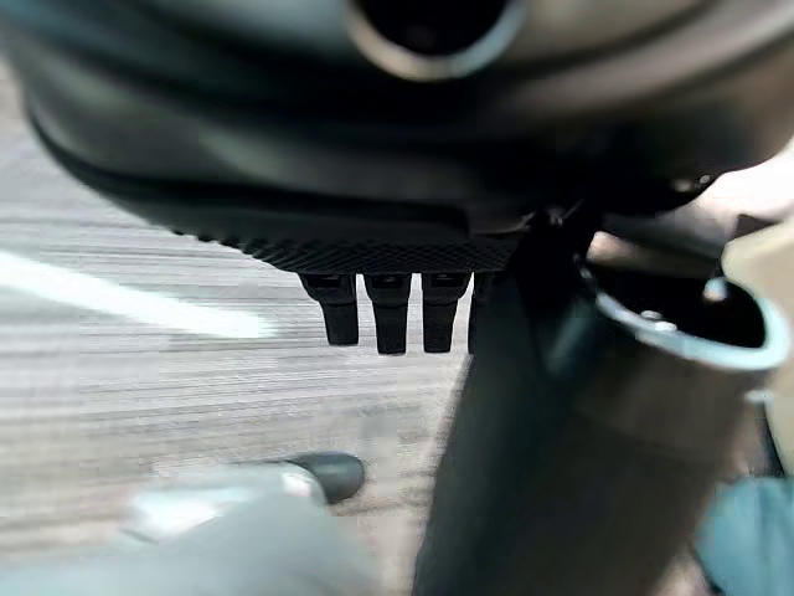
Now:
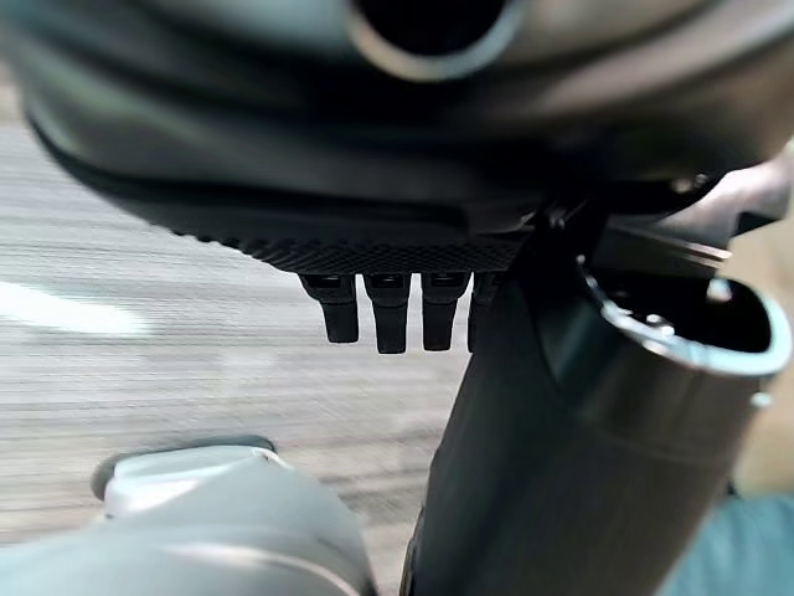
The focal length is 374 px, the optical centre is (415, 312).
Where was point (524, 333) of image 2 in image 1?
on the gripper
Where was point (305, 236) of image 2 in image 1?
on the gripper
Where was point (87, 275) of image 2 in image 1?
[231, 286]
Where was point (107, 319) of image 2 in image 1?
[255, 327]
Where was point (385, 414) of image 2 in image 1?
hidden
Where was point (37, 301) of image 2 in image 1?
[189, 313]
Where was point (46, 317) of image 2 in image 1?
[199, 328]
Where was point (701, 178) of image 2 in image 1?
on the gripper
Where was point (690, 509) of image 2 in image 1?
on the gripper
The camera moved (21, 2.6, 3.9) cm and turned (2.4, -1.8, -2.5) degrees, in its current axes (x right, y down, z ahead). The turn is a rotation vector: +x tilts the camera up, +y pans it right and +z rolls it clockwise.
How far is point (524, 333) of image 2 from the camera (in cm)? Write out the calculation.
Match in image 1: it moves with the camera, so can't triangulate
Depth ≈ 7.0 cm
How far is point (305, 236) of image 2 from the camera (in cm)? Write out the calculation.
Match in image 1: it moves with the camera, so can't triangulate
Depth ≈ 7.1 cm
